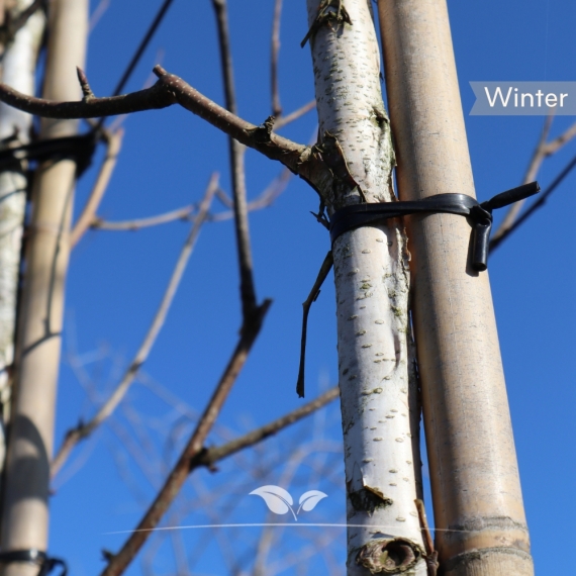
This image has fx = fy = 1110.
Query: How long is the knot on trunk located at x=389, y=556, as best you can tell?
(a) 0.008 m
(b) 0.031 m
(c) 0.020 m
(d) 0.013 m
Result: b
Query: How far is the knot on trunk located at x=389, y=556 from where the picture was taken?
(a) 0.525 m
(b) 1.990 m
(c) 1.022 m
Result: a
